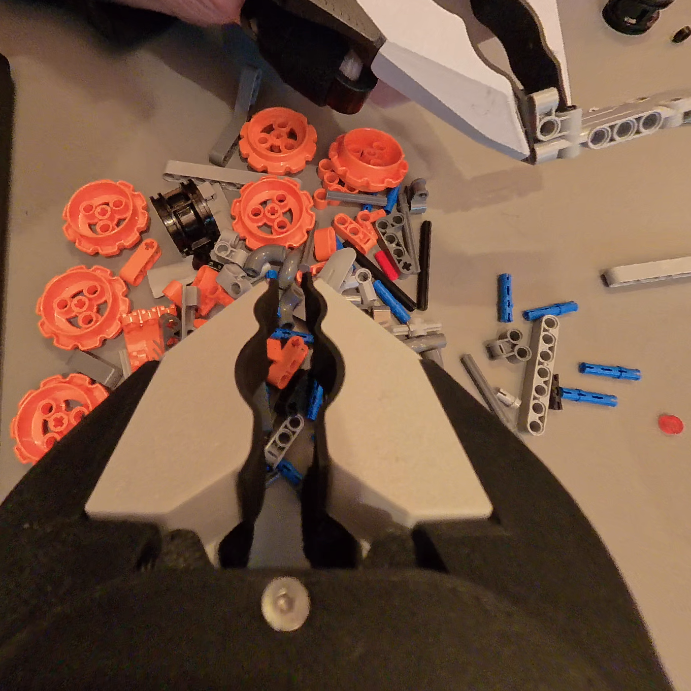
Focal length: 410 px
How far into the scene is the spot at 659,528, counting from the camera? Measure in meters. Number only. 0.193
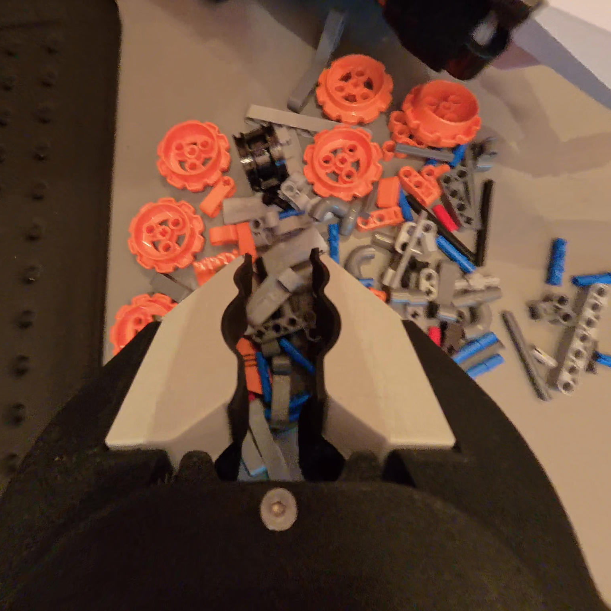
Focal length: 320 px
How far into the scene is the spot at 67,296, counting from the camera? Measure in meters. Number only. 0.151
